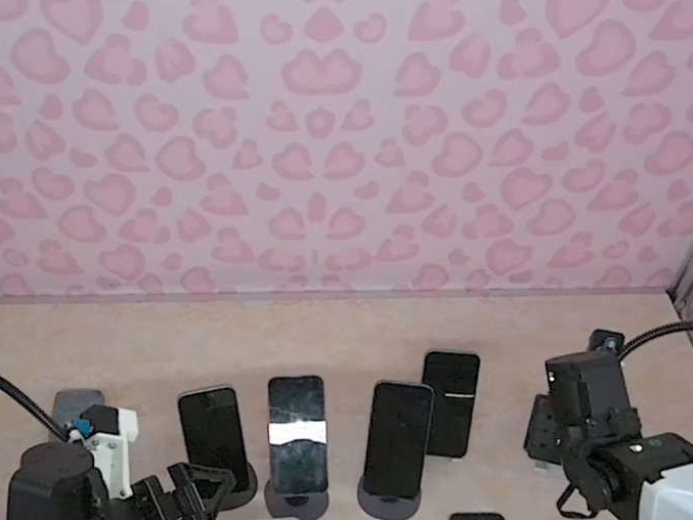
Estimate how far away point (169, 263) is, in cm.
121.1
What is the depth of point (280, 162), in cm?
107.6
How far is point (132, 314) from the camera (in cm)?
121.8
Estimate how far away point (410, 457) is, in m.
0.922
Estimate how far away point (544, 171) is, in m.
1.096
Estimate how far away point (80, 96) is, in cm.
99.6
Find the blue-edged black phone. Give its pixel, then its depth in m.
(400, 420), 0.920 m
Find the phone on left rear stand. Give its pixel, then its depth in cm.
(213, 423), 91.3 cm
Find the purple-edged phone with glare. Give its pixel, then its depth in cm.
(298, 430), 94.1 cm
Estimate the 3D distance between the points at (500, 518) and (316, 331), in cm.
39.8
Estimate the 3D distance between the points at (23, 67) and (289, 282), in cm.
49.9
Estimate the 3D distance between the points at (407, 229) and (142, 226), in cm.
40.3
